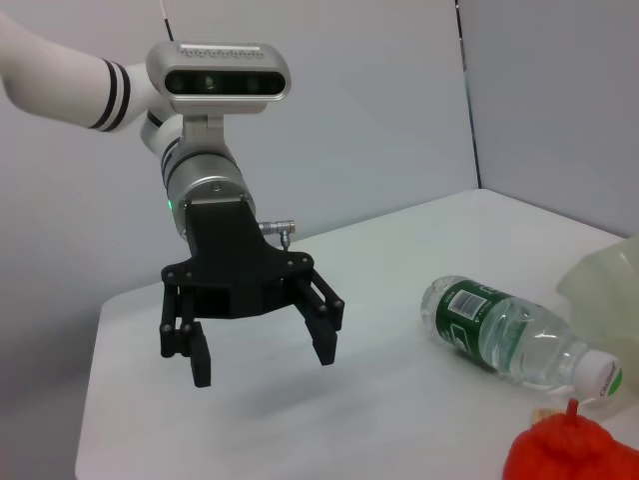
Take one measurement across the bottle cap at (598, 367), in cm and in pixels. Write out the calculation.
True size ≈ 3.2 cm
Edge pixels: (598, 350), (598, 397)
Apparent size = 397 − 350 = 47 px
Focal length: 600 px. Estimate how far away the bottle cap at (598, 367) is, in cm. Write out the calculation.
Distance = focal length × true size / apparent size = 600 × 3.2 / 47 = 40.9 cm
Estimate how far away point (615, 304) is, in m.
0.516
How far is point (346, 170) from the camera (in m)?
0.915
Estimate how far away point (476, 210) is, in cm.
88.0
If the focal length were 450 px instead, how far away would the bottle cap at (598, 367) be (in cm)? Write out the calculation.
Distance = focal length × true size / apparent size = 450 × 3.2 / 47 = 30.6 cm
